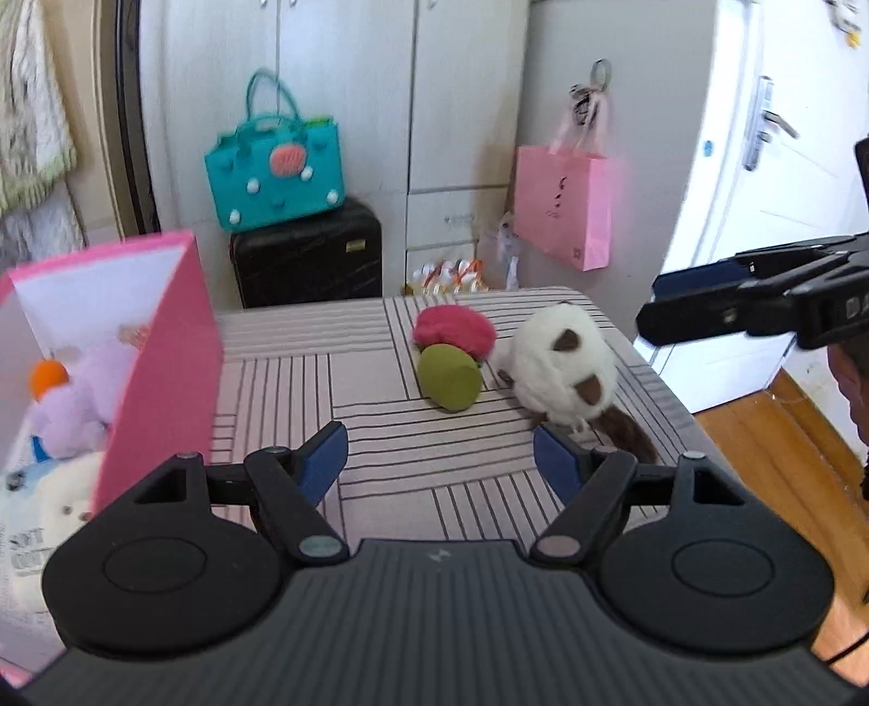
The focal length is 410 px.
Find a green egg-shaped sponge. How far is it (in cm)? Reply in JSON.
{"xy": [451, 380], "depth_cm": 27.1}
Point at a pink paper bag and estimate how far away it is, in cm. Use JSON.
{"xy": [562, 207], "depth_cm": 89.1}
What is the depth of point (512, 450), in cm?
25.8
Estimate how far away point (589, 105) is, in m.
0.769
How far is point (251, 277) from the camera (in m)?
0.823
